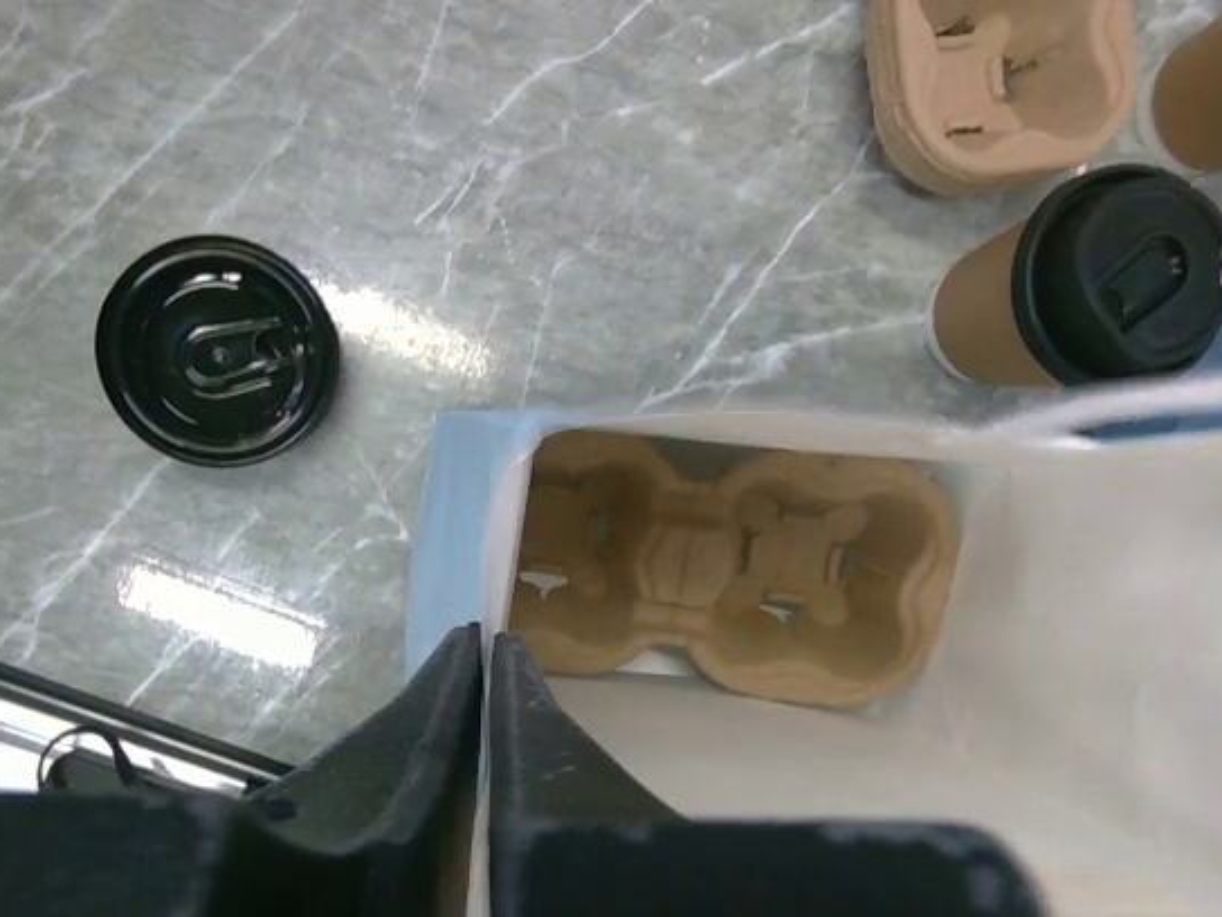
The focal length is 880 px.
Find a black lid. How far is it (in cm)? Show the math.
Pixel: (219, 349)
Endpoints: (97, 350), (338, 350)
Span in pixels = 338 - 97 = 241 px
True span ≈ 9.1 cm
Distance from the camera = focal length × true span / span in pixels = 880 × 9.1 / 241 = 33.2 cm
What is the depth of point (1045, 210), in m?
0.335
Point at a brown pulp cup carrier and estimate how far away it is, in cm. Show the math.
Pixel: (991, 91)
Endpoints: (872, 97), (1133, 97)
Span in pixels = 1133 - 872 = 261 px
True span ≈ 10.9 cm
Distance from the camera = focal length × true span / span in pixels = 880 × 10.9 / 261 = 36.8 cm
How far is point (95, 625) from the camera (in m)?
0.390
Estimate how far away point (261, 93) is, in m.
0.382
